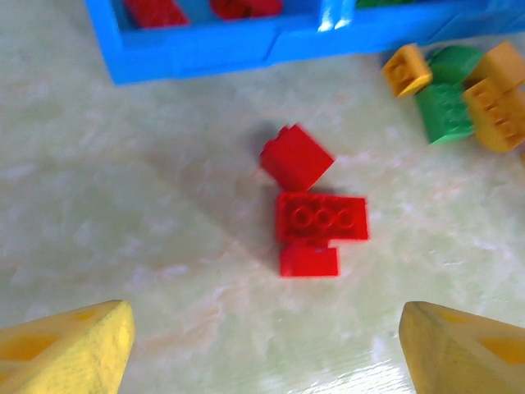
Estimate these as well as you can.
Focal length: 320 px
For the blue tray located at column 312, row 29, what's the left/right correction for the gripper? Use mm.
Roughly 30 mm right for the blue tray located at column 312, row 29.
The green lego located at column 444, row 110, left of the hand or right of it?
Hmm, right.
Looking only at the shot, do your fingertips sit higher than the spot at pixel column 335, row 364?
Yes.
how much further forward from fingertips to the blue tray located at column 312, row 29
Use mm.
Approximately 184 mm.
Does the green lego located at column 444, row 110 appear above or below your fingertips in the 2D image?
The green lego located at column 444, row 110 appears above the fingertips in the 2D image.
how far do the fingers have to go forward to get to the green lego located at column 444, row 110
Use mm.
Approximately 204 mm.
